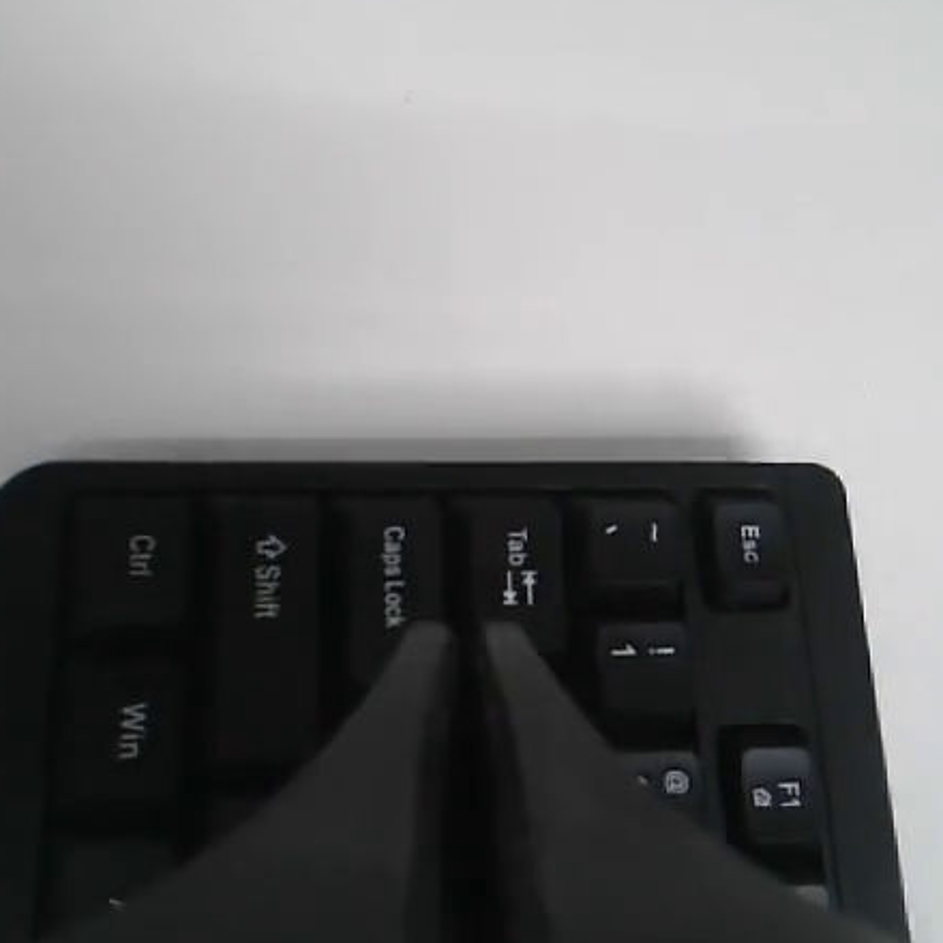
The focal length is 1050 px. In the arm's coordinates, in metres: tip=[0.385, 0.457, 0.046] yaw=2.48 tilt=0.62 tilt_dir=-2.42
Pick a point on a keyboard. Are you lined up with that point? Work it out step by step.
Keyboard: at (174, 624)
Where the gripper would land if lowered straight down: (406, 748)
Error right in the picture ≈ -0.037 m
Error up in the picture ≈ 0.017 m
Picture right, in the arm's axes = (cos(yaw), sin(yaw)) = (cos(2.48), sin(2.48)) = (-0.789, 0.614)
Picture up, in the arm's axes = (-sin(yaw), cos(yaw)) = (-0.614, -0.789)
Move = error right · picture right + error up · picture up = -0.037 · (-0.789, 0.614) + 0.017 · (-0.614, -0.789) = (0.019, -0.036) m
Goal = tip + move = (0.385, 0.457) + (0.019, -0.036) = (0.404, 0.421) m
Distance to move = √(0.019² + (-0.036)²) = 0.041 m
Lined up (within 0.02 m)? 0.041 ≥ 0.02, so no
